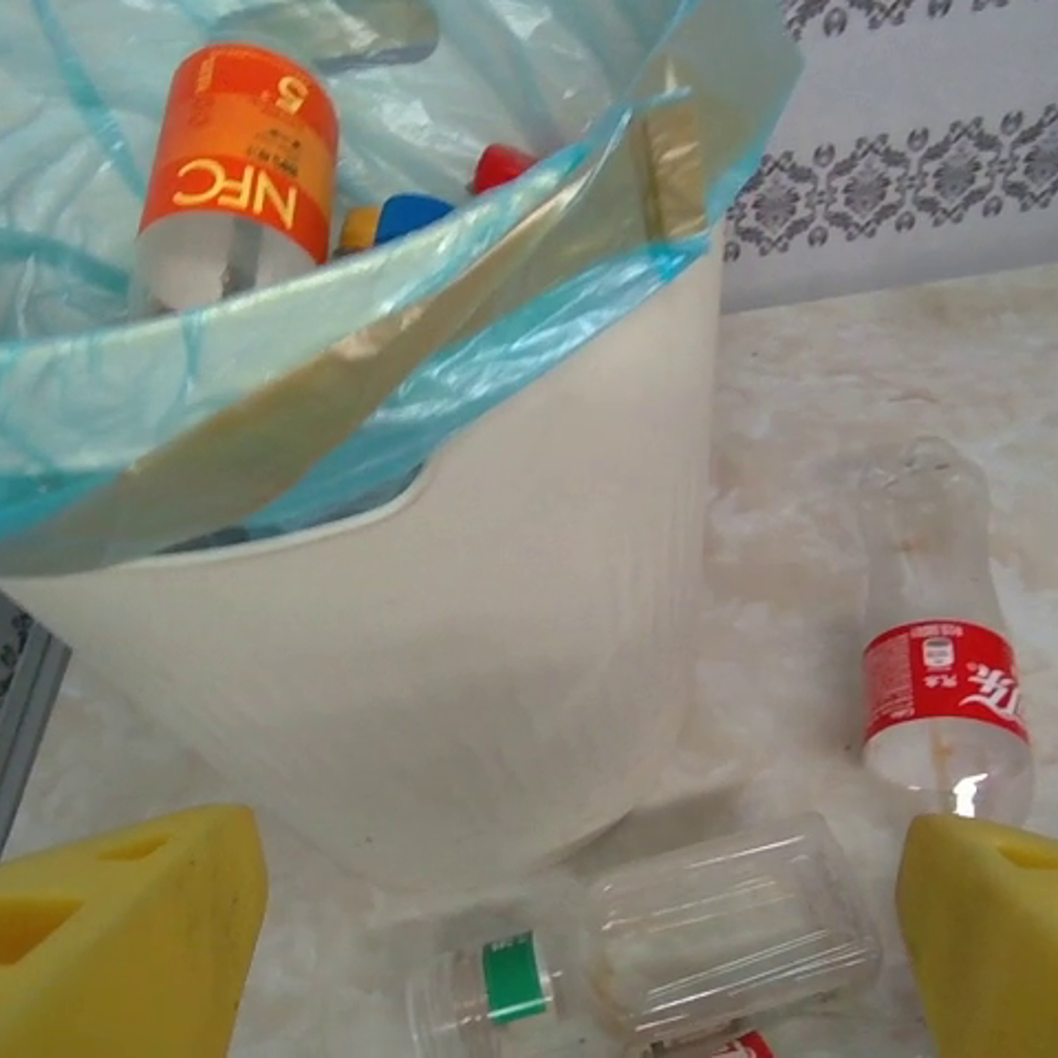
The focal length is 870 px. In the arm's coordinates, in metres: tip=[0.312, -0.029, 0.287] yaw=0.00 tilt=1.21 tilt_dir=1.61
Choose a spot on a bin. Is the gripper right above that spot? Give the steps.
Bin: pixel (437, 660)
Where the gripper would land: below the image
Offset right in the image ≈ -0.044 m
Offset up in the image ≈ 0.085 m
Image right, in the arm's axes = (cos(yaw), sin(yaw)) = (cos(0.00), sin(0.00)) = (1.000, 0.000)
Image up, in the arm's axes = (-sin(yaw), cos(yaw)) = (0.000, 1.000)
Move = offset right × image right + offset up × image up = -0.044 × (1.000, 0.000) + 0.085 × (0.000, 1.000) = (-0.044, 0.085) m
Target = tip + move = (0.312, -0.029) + (-0.044, 0.085) = (0.268, 0.056) m
Length of the move = √((-0.044)² + 0.085²) = 0.096 m
Lined up (within 0.02 m)? 0.096 ≥ 0.02, so no
